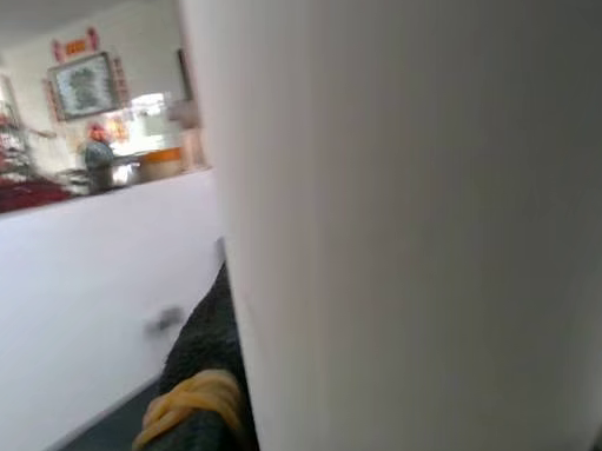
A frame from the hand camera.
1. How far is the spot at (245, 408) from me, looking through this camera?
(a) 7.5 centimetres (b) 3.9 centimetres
(a) 7.5 centimetres
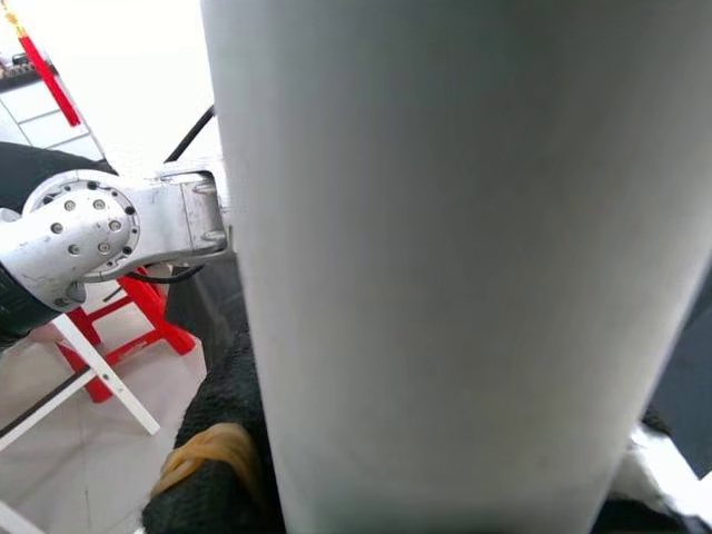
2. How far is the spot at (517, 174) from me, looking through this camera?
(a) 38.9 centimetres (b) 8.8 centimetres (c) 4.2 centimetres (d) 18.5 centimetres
(c) 4.2 centimetres
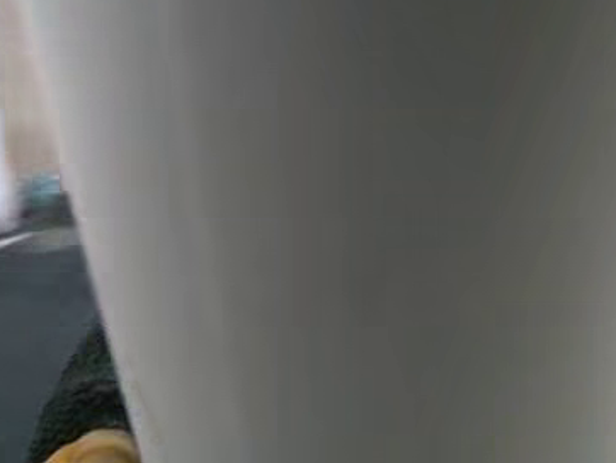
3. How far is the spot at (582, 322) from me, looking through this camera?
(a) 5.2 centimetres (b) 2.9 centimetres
(a) 5.2 centimetres
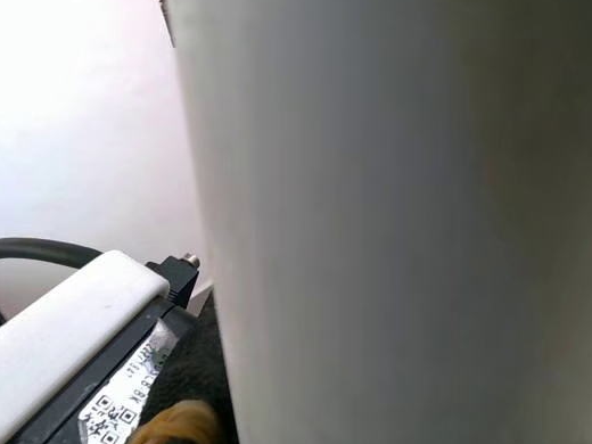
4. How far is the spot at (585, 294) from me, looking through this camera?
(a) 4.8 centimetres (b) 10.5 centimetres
(a) 4.8 centimetres
